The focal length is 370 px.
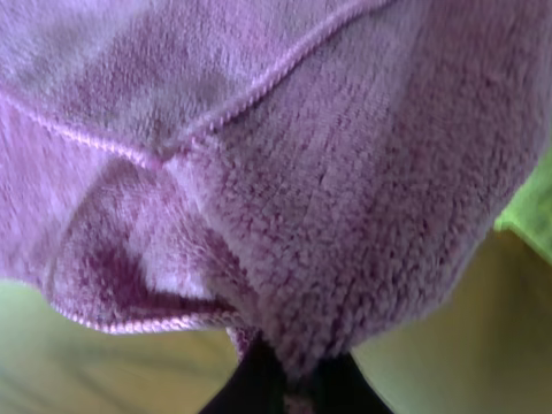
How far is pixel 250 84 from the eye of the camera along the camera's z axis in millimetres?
162

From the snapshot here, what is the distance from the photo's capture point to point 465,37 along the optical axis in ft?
0.513

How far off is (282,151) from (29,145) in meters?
0.116

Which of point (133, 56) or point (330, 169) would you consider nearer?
point (330, 169)

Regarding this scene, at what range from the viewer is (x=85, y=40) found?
0.163 m

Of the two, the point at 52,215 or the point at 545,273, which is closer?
the point at 52,215

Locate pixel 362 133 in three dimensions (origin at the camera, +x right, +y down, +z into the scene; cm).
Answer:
(3.4, -2.8, 14.3)

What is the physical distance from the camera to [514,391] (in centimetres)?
30.4

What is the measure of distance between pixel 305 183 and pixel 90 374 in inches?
7.29

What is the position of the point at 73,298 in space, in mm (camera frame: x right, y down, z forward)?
(-87, 39, 164)

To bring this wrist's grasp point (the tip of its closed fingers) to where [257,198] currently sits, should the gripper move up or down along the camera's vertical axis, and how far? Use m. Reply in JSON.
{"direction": "up", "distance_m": 0.037}

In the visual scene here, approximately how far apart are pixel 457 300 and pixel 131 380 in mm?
222

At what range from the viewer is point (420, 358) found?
27.0cm

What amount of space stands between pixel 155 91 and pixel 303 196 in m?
0.086

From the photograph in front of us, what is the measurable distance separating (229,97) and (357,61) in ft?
0.189

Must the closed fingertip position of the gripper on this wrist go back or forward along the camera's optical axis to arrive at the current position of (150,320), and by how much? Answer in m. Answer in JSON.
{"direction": "forward", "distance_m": 0.061}

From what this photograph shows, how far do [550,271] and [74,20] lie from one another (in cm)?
33.4

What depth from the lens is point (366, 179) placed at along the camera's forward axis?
130mm

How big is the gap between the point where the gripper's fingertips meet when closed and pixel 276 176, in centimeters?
6.2

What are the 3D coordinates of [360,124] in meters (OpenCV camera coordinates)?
(0.033, -0.032, 0.145)

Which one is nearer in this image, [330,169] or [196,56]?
[330,169]

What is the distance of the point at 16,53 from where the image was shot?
160 mm

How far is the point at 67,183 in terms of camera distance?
17.4 centimetres

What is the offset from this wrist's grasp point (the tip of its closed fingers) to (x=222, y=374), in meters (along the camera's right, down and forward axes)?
(-0.039, 0.073, 0.148)

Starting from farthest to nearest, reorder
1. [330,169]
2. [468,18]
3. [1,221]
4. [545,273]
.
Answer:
[545,273] → [1,221] → [468,18] → [330,169]

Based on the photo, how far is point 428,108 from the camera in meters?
0.146

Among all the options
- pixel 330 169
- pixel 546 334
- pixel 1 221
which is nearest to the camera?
pixel 330 169
